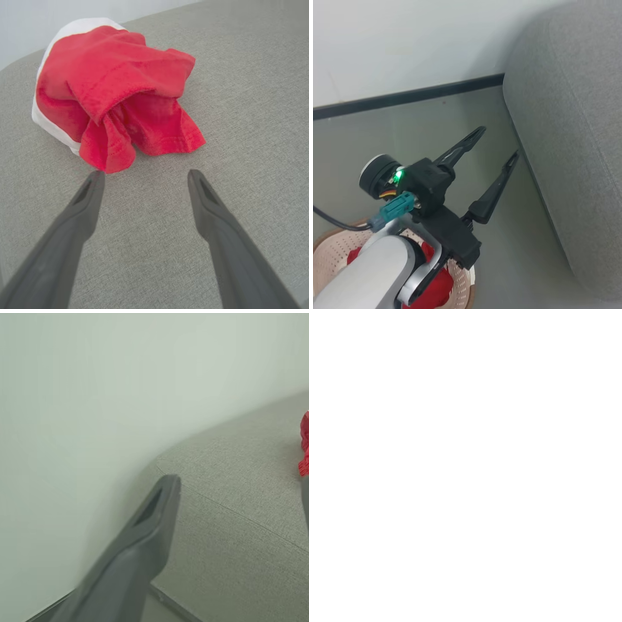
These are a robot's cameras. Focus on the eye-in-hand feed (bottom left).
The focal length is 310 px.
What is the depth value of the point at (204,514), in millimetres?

442 mm

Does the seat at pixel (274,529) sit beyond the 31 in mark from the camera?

No

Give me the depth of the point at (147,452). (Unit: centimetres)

63.3 cm

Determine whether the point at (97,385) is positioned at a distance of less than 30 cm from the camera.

No

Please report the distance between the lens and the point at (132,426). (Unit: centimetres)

57.9 cm

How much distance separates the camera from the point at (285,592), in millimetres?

363 mm

